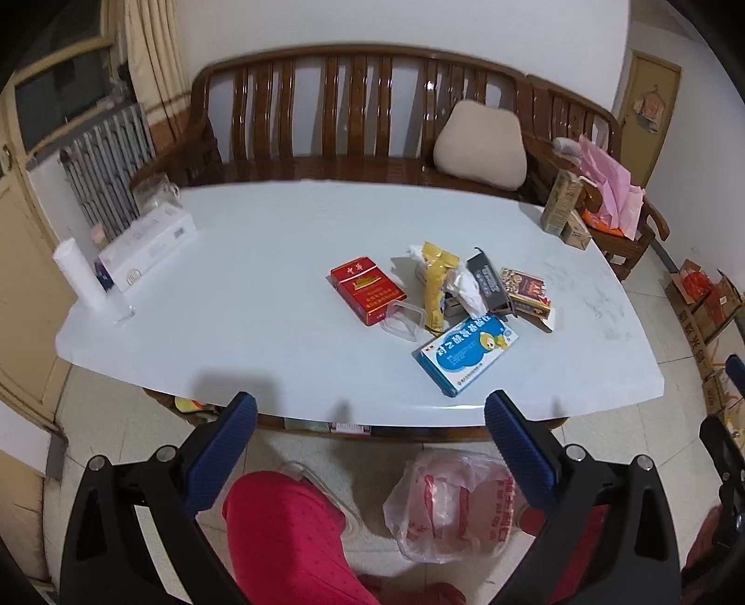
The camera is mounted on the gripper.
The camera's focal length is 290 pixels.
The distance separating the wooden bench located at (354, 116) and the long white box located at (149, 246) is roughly 110.7 cm.
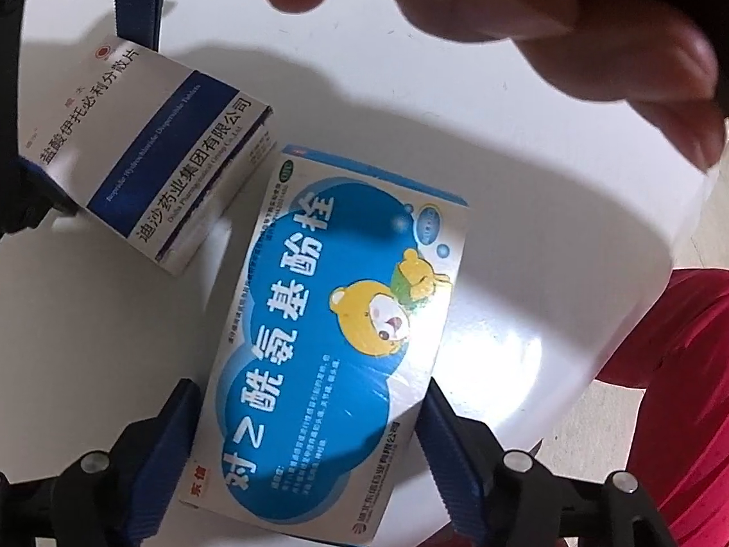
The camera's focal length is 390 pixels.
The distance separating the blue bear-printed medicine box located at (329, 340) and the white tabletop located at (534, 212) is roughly 10.2 cm.
